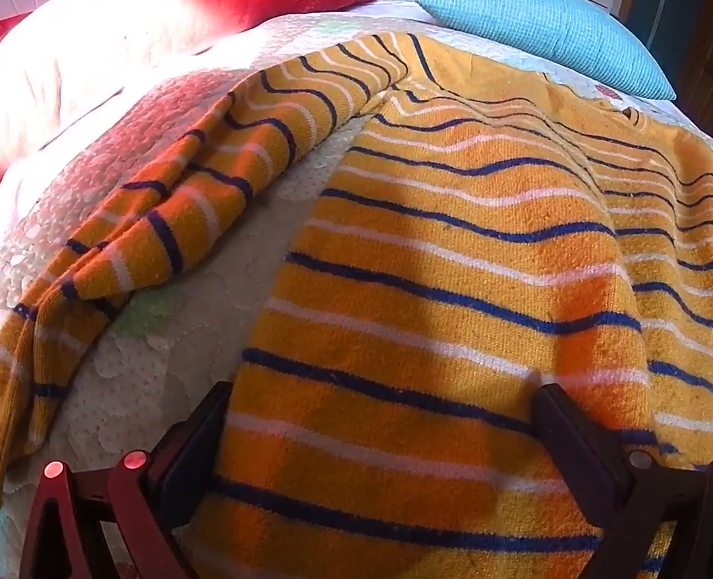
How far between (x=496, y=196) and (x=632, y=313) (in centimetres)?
7.9

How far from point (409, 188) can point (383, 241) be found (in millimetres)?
36

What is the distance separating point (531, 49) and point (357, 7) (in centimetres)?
49.9

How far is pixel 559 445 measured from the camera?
0.075 m

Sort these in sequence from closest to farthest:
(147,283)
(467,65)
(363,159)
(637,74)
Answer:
(147,283)
(363,159)
(467,65)
(637,74)

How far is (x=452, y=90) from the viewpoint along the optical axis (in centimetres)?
23.2

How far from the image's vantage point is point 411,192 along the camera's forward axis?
0.486 feet

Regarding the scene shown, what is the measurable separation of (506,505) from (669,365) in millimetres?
85

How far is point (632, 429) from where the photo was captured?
6.9 centimetres

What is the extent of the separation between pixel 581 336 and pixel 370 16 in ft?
1.864

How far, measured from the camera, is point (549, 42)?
349 mm

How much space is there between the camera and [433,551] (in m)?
0.070

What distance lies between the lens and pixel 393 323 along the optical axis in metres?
0.111

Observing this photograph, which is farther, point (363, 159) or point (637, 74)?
point (637, 74)

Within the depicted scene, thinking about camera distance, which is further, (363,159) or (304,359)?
(363,159)

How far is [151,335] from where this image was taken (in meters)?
0.113

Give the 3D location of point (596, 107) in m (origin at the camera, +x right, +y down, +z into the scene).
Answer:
(0.238, -0.186, 0.246)

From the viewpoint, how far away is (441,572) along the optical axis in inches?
2.61

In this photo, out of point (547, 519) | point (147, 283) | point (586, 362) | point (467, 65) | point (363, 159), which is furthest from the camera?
point (467, 65)

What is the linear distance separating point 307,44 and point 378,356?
384mm

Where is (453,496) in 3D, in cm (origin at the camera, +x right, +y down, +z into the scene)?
(2.6, 5.8, 8.0)

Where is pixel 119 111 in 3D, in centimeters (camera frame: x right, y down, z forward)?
(-23.8, -17.1, 24.3)

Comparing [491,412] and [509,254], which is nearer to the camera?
[491,412]
